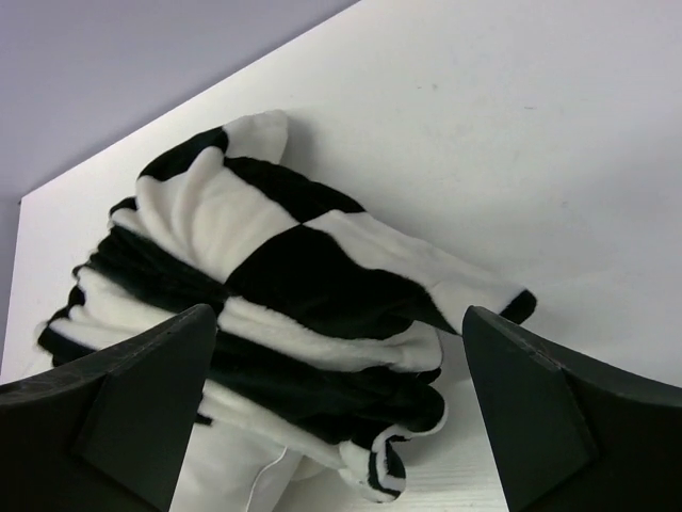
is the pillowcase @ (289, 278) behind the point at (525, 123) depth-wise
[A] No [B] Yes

A

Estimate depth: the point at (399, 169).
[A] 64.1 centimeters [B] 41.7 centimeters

B

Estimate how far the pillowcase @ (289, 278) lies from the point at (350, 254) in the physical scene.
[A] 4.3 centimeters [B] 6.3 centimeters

A

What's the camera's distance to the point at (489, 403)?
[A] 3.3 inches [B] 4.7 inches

B

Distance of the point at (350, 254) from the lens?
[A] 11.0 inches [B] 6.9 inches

A

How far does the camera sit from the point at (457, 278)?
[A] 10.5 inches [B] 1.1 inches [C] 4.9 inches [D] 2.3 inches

A

